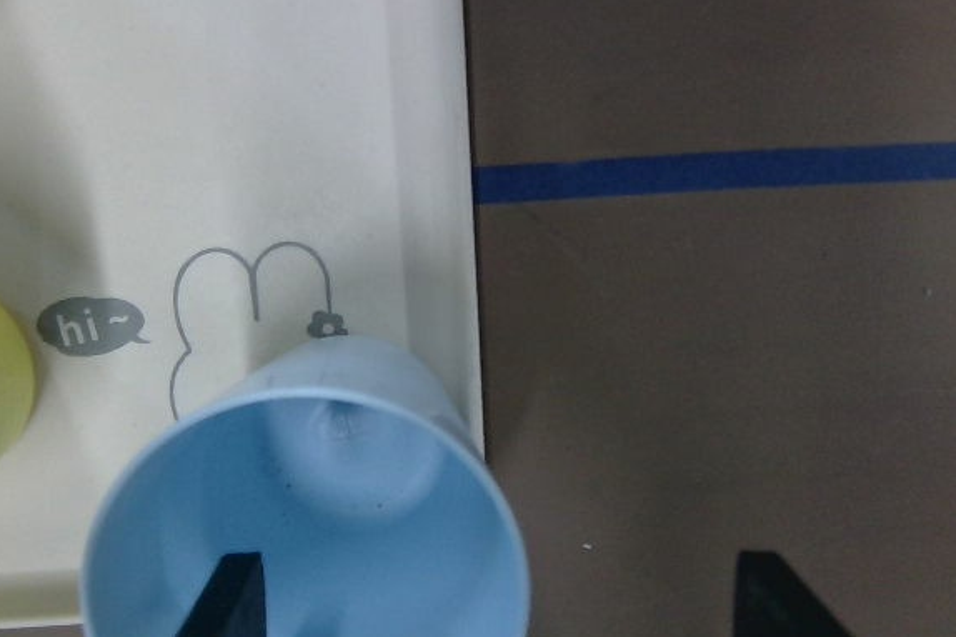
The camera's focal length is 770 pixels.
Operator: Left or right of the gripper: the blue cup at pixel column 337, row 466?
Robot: Left.
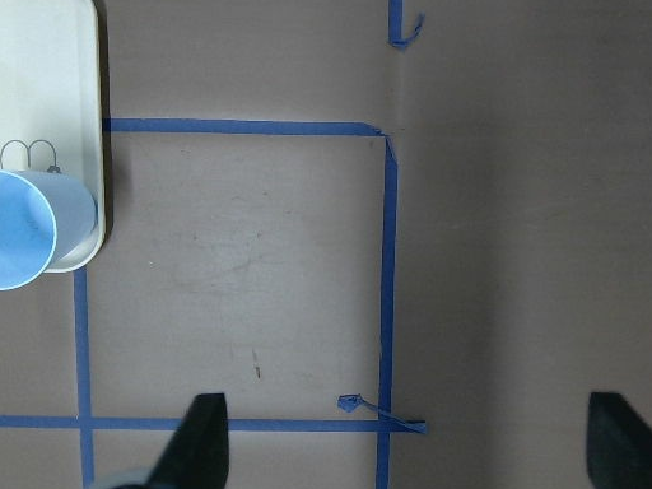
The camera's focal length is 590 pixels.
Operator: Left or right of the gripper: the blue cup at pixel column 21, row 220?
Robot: Left.
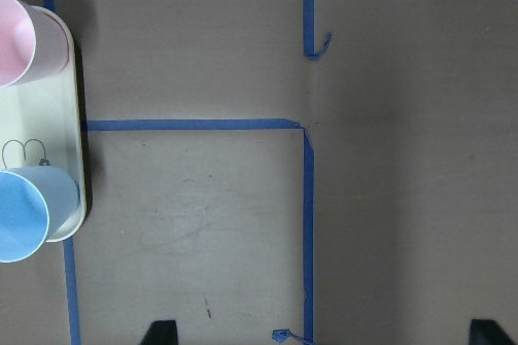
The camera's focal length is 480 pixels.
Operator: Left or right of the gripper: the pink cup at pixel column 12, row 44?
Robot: Left.
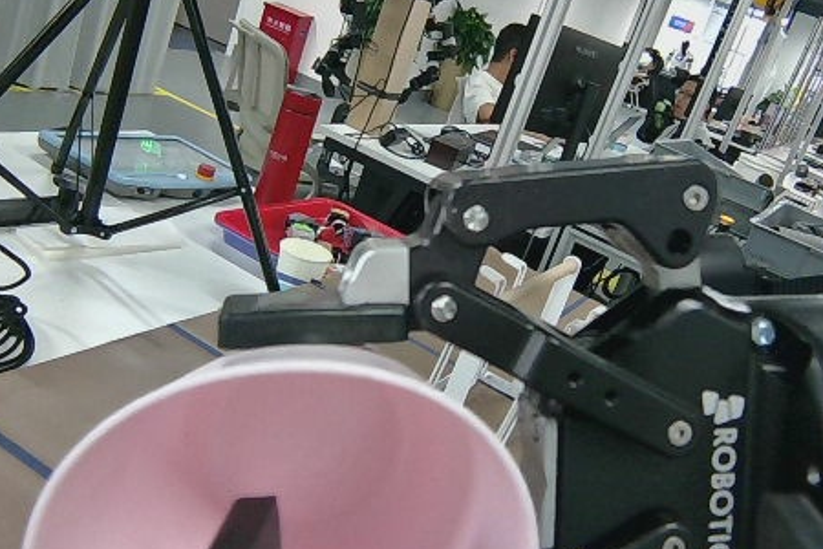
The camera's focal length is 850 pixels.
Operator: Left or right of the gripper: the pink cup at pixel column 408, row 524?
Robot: Left.
